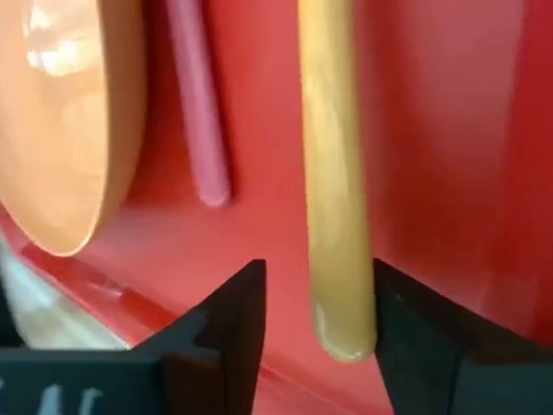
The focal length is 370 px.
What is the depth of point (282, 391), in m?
0.16
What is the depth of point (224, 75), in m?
0.13
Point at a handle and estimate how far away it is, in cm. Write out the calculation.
Location: (341, 271)
Edge pixels: (306, 182), (363, 179)
Apparent size = √((363 − 306)² + (182 − 179)²) = 57 px
True size ≈ 1.3 cm
Distance = focal length × true size ÷ apparent size = 370 × 1.3 ÷ 57 = 8.4 cm
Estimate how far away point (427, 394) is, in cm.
6.7
